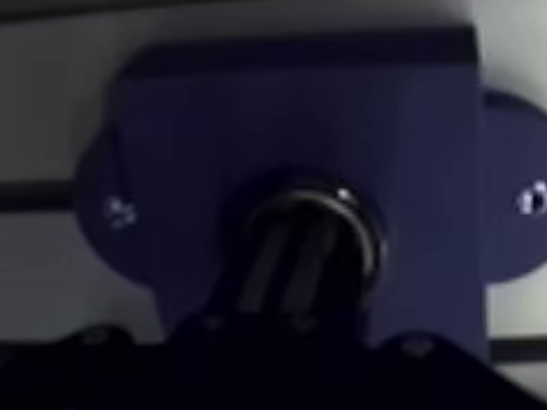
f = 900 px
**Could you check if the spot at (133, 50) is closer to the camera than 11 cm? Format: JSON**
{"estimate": false}

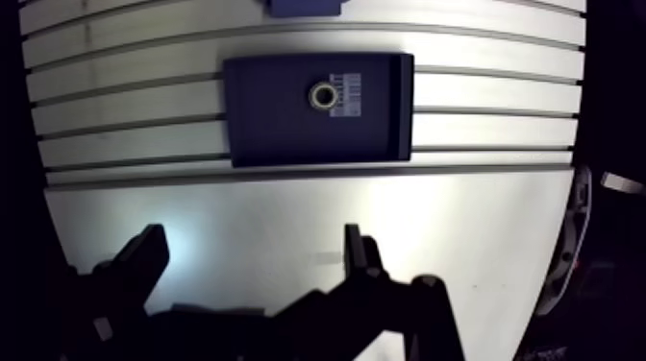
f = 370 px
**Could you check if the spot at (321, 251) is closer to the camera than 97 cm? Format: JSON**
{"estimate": true}

